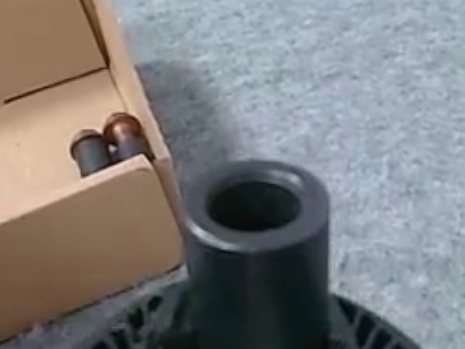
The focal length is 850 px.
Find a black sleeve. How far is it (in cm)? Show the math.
Position in the image: (254, 267)
Opposite edges: (191, 300), (329, 298)
Size in pixels = sqrt((329 - 191)^2 + (300 - 298)^2) = 138 px
Actual size: about 1.9 cm
Depth = focal length * actual size / size in pixels = 850 * 1.9 / 138 = 11.7 cm
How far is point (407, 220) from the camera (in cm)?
37.6
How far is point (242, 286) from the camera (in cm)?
11.1
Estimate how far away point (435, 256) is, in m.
0.359
